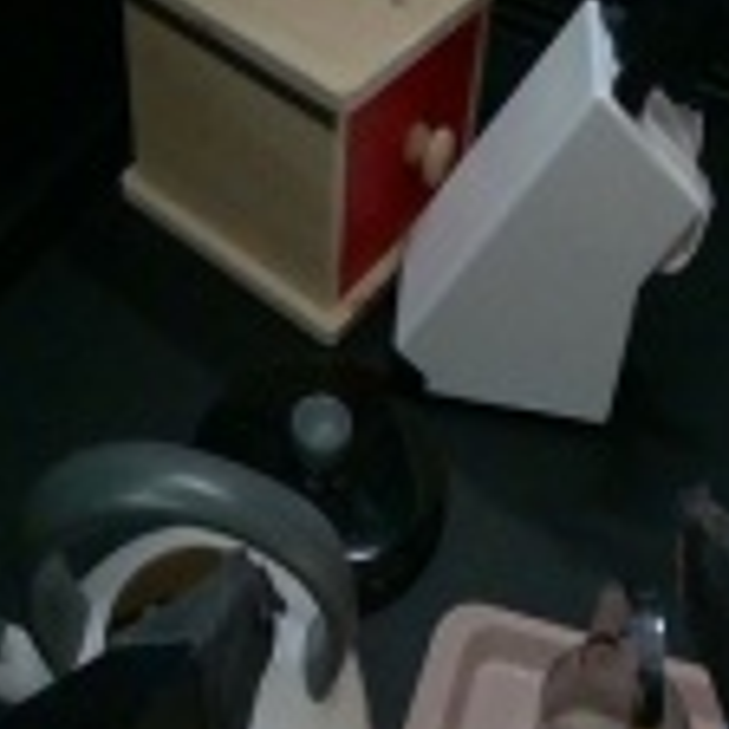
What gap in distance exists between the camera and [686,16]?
483 millimetres

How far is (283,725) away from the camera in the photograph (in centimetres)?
39.1

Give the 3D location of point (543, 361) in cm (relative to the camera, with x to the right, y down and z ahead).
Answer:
(10.3, -0.1, 58.1)

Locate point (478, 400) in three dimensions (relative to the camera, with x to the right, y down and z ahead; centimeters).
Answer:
(6.8, 1.6, 60.3)

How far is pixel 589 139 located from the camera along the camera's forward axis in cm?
51.2

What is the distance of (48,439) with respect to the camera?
0.579 meters

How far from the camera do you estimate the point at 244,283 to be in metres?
0.660

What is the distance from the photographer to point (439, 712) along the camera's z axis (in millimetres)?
468

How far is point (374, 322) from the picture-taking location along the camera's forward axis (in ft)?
2.120

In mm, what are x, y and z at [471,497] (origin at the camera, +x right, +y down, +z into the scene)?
(60, 56, 567)

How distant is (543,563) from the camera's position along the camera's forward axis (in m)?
0.541

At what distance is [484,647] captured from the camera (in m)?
0.499
